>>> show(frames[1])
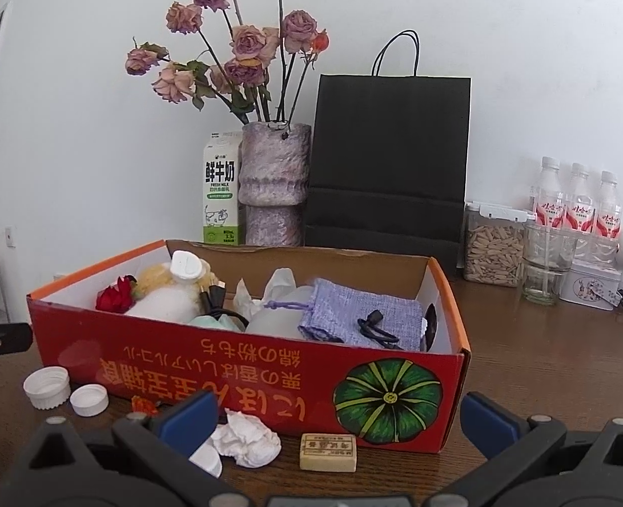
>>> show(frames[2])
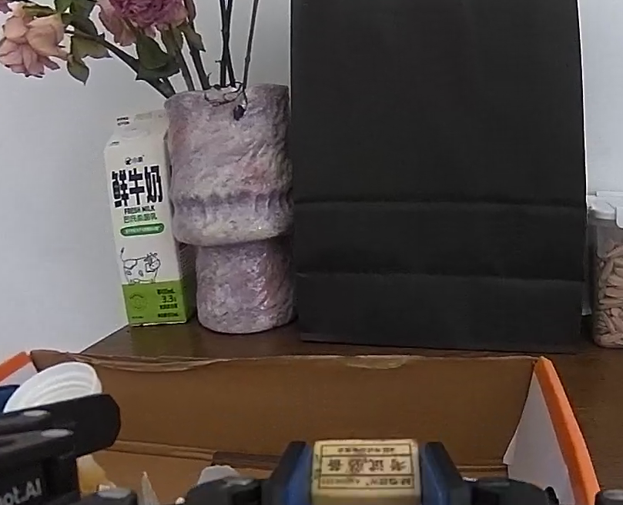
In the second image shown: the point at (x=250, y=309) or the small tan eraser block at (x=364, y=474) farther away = the point at (x=250, y=309)
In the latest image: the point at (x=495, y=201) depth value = 45 cm
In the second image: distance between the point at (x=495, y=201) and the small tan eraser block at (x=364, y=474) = 37 cm
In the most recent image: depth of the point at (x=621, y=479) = 27 cm
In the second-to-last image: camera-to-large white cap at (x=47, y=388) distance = 22 cm
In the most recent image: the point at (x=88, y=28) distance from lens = 52 cm
